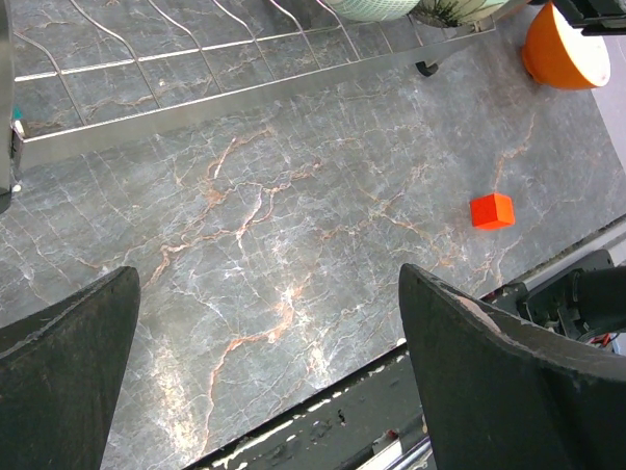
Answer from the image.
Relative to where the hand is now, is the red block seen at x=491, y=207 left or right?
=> right
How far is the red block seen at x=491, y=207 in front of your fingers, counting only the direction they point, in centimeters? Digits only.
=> 17.7
